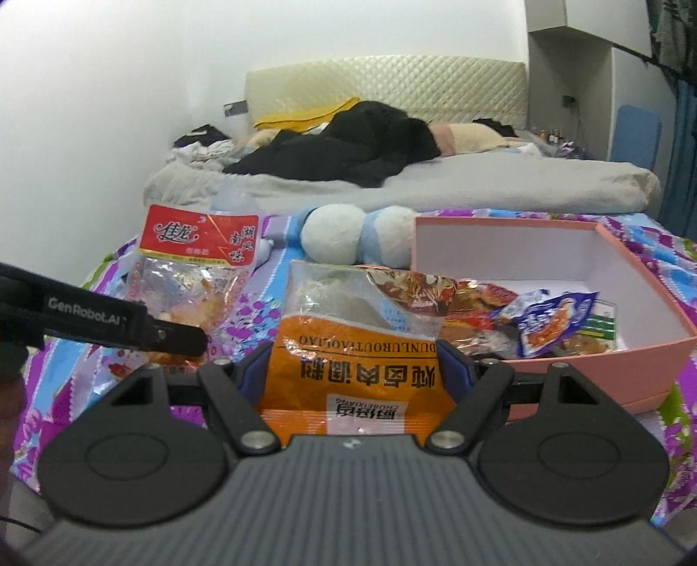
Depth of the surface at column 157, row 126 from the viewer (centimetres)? ~151.2 centimetres
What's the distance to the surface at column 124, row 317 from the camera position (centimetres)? ~10.4 centimetres
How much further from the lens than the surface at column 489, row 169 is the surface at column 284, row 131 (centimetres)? ~19.8 centimetres
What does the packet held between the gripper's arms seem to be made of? Thin, flexible plastic
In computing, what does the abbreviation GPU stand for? Graphics processing unit
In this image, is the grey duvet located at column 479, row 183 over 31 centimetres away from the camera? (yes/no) yes
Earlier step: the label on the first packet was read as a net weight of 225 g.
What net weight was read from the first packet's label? The net weight was read as 225 g.
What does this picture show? A two-armed gripper holds an orange packet in front of a bed, with a pink box of colourful packets on a patterned cloth nearby.
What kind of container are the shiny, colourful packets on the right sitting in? Box
